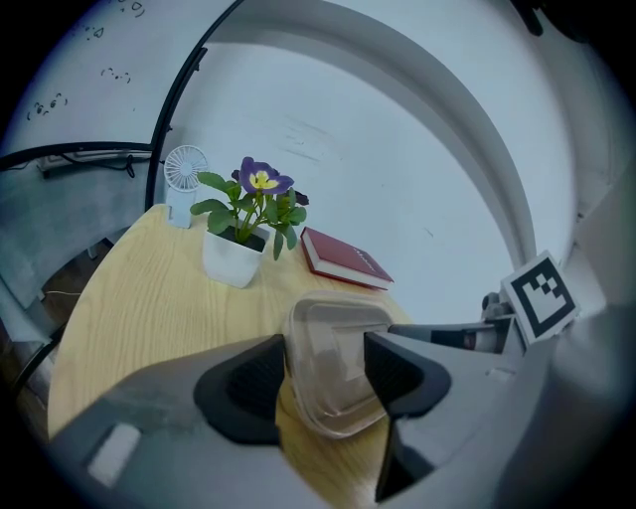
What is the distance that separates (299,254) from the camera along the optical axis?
0.339m

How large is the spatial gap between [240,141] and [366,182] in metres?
0.468

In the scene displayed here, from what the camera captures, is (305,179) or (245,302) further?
(305,179)

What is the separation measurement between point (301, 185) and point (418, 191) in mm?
453

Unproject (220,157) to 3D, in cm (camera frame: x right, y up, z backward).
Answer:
(-37.0, 36.4, -42.3)

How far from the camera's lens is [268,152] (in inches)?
17.06

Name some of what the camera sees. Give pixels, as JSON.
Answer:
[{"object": "container", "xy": [333, 366]}]

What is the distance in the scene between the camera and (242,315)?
151 millimetres

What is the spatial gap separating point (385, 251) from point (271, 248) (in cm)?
48.0

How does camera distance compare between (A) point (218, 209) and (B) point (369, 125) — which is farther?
(B) point (369, 125)

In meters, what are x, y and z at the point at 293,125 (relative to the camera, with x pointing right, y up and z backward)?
(-0.093, 0.437, -0.398)

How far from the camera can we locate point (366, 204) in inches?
20.56

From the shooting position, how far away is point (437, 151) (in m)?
0.427

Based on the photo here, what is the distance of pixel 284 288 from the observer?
0.224 metres

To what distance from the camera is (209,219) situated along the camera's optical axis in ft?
0.364

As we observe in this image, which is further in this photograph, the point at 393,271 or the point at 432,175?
the point at 393,271

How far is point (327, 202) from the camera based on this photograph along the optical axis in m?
0.516

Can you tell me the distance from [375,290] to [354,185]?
1.189 feet
